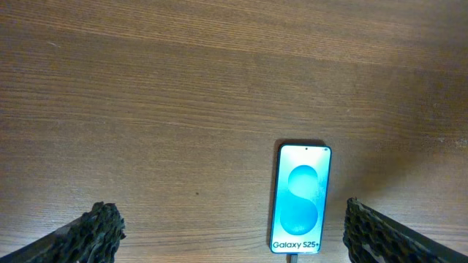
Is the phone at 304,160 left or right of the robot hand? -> right
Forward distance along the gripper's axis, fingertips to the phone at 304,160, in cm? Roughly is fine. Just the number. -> 20
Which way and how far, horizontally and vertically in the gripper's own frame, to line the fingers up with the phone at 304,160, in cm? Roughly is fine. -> 10 to the right; 11 down
